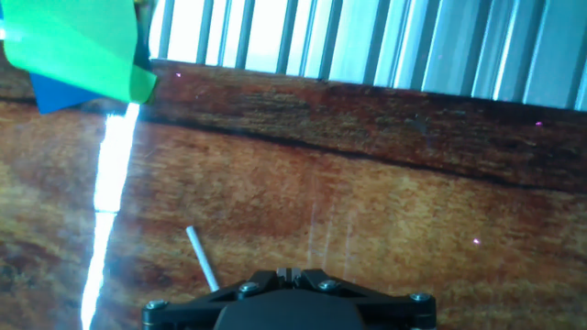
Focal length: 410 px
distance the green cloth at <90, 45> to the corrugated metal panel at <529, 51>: 39.4 cm
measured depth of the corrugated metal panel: 33.2 cm
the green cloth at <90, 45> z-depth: 40.5 cm
